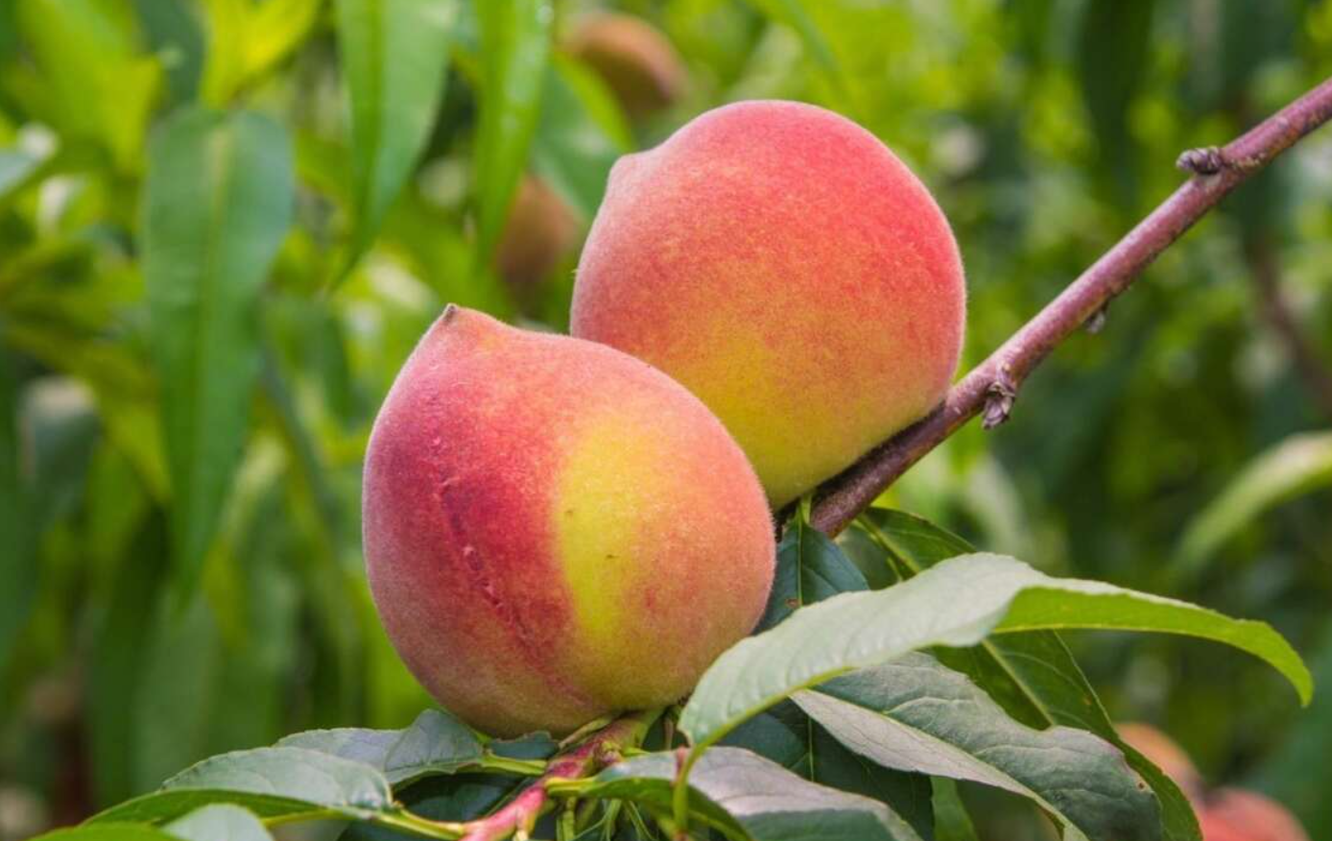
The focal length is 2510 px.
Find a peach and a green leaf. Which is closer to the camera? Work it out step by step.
Peach: at (555, 527), depth ≈ 43.0 cm
Green leaf: at (946, 618), depth ≈ 38.2 cm
Comparison: 38.2 < 43.0
Closer to the camera: green leaf
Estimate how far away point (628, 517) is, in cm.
43.4
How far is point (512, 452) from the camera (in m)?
0.435
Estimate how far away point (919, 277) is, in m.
0.497
